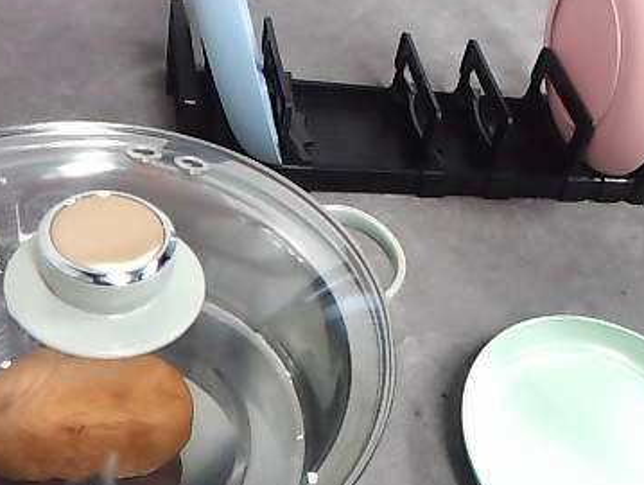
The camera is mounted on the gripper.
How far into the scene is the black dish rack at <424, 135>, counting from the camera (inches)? 25.8 inches
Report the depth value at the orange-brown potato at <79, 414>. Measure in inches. 14.4 inches
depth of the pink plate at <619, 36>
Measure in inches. 23.4 inches
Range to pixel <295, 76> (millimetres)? 742 millimetres
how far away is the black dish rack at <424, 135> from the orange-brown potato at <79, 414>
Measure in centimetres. 38.1 centimetres
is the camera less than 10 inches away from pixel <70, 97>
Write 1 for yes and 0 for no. 0
